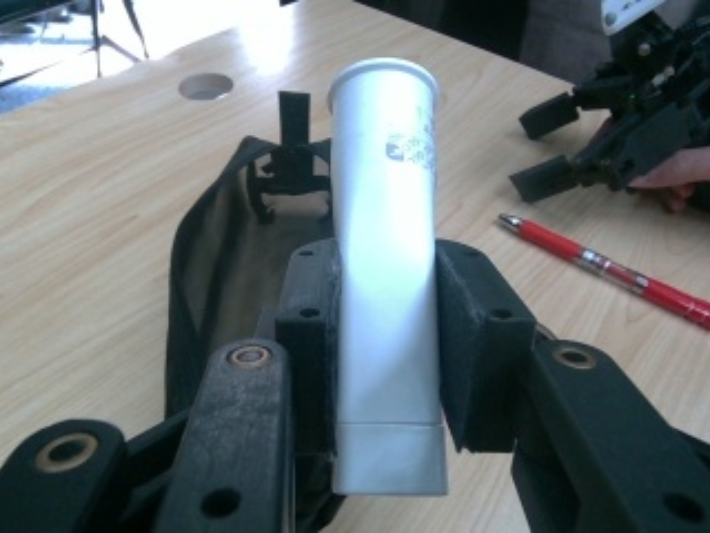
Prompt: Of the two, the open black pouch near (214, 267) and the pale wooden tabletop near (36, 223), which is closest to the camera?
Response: open black pouch

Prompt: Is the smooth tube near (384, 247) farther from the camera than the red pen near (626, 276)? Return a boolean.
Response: false

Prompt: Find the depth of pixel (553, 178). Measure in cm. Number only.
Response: 32.5

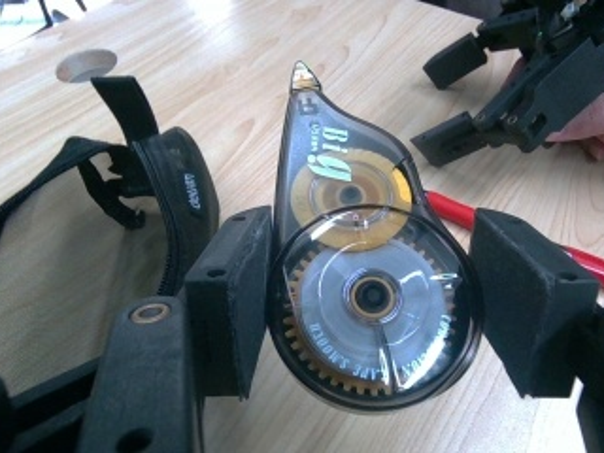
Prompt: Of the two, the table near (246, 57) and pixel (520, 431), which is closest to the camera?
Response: pixel (520, 431)

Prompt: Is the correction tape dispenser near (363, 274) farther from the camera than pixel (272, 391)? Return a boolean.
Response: false

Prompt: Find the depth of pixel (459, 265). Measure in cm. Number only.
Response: 9.0

